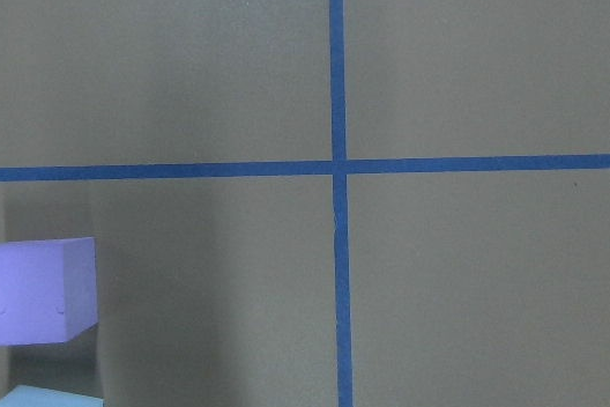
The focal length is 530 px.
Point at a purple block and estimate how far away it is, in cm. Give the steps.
Location: (31, 290)
Endpoints: (28, 240), (33, 343)
Size in the image = √((33 - 28)² + (343 - 240)²) = 103 px
Physical size ≈ 6.2 cm
Depth = focal length × physical size / size in the image = 530 × 6.2 / 103 = 31.9 cm
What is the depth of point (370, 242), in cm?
37.6
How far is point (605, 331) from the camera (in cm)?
36.6
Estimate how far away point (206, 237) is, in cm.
38.0
